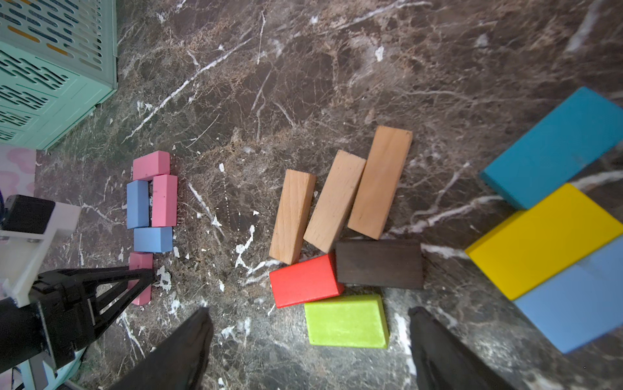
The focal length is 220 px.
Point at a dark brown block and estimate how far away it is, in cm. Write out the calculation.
Position in the image: (384, 263)
Opposite edges: (336, 264), (421, 264)
Span in pixels = 421 − 336 = 85 px
Actual span ≈ 5.9 cm
Depth = focal length × actual span / span in pixels = 220 × 5.9 / 85 = 15.3 cm
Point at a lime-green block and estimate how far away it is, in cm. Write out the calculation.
Position in the image: (347, 321)
Opposite edges: (307, 325), (385, 321)
Span in pixels = √((385 − 307)² + (325 − 321)²) = 78 px
Actual span ≈ 6.1 cm
Depth = focal length × actual span / span in pixels = 220 × 6.1 / 78 = 17.2 cm
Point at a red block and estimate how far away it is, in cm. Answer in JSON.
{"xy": [306, 282], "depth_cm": 18.0}
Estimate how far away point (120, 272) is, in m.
0.245
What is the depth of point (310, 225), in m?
0.182
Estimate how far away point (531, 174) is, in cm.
12.2
